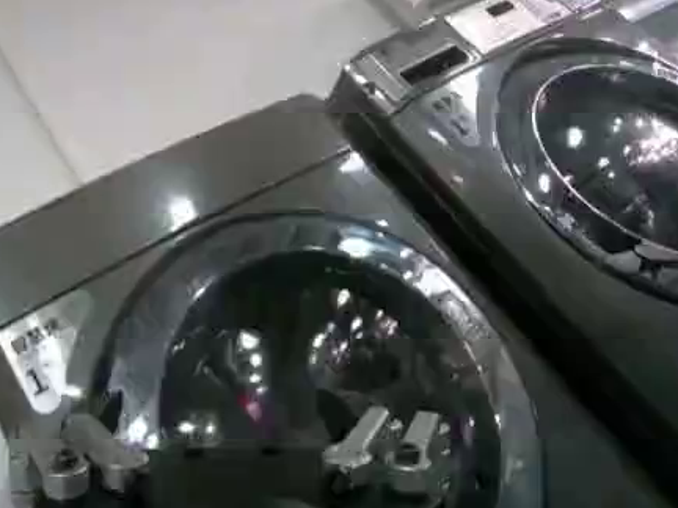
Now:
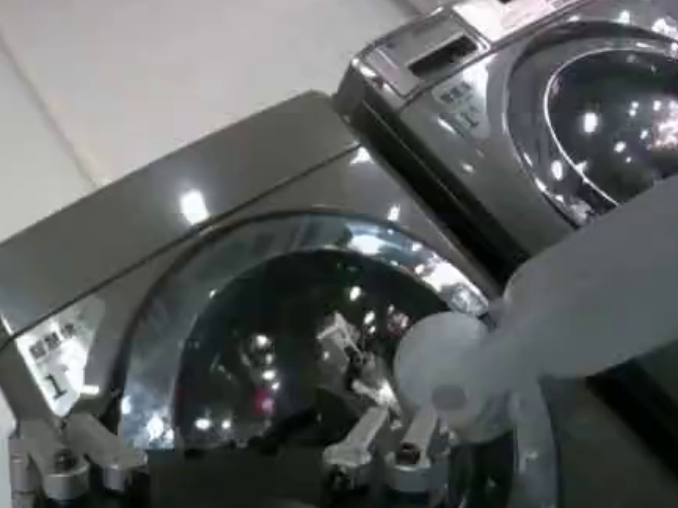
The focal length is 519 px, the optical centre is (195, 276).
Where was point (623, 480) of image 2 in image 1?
[607, 491]
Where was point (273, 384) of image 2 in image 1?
[259, 388]
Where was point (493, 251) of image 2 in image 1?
[483, 259]
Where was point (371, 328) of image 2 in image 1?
[358, 333]
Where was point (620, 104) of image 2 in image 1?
[604, 120]
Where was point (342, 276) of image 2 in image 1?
[331, 279]
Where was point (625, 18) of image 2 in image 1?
[610, 36]
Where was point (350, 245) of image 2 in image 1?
[340, 247]
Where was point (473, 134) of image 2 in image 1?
[463, 142]
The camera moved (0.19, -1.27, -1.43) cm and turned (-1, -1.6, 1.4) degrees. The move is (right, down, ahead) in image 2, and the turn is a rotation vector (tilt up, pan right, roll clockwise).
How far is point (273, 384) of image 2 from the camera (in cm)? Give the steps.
Same point in image 1: (259, 388)
Lens distortion: small
With the camera's turn undone = (259, 388) rotated by (1, 1.6, -1.4) degrees = (276, 377)
Disparity in y = 377 - 384 = -7 px, too small to triangulate
Depth ~ 67.4 cm
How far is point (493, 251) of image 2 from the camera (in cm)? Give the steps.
Same point in image 1: (483, 259)
Lens distortion: small
With the camera's turn undone = (483, 259) rotated by (1, 1.6, -1.4) degrees = (502, 242)
Disparity in x = 502 - 493 = 9 px, too small to triangulate
Depth ~ 81.8 cm
